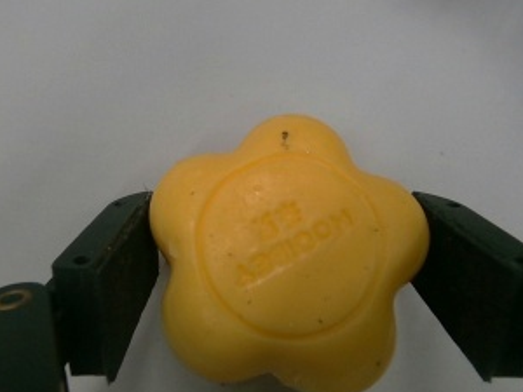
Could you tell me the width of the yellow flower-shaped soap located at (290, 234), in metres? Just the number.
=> 0.051
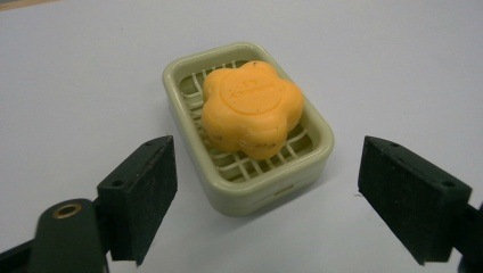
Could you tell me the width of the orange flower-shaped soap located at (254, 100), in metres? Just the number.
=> 0.059
